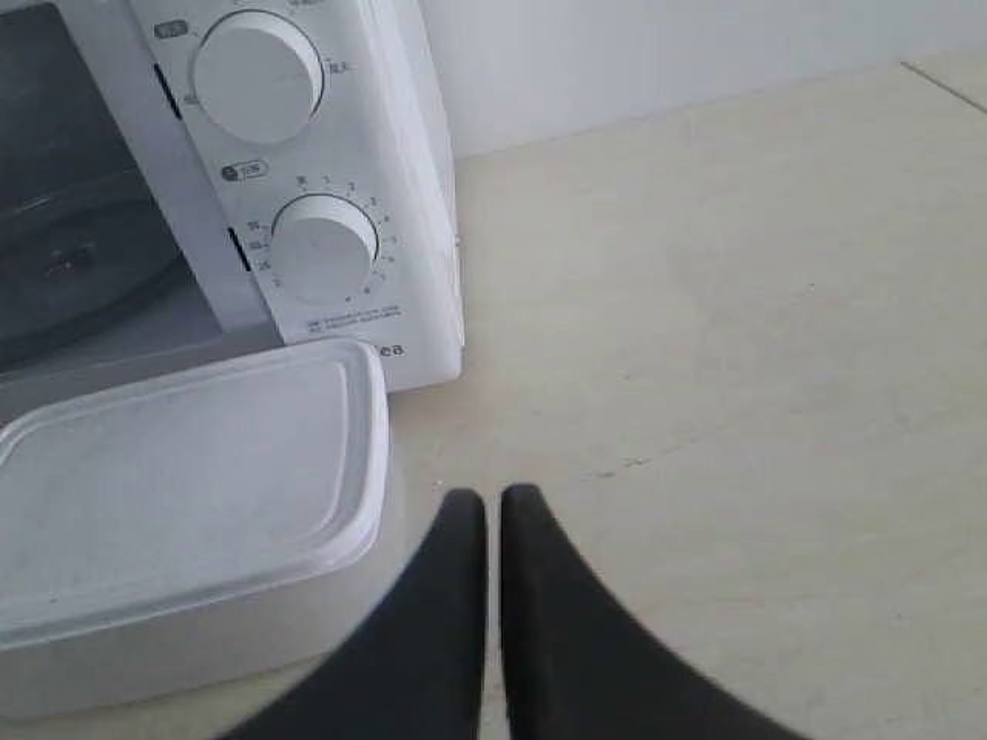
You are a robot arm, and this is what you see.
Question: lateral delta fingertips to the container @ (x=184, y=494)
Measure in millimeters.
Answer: Left 121 millimeters

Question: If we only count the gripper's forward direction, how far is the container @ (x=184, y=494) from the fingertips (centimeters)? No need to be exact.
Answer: 17 centimeters

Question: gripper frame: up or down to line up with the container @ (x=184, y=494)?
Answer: Down

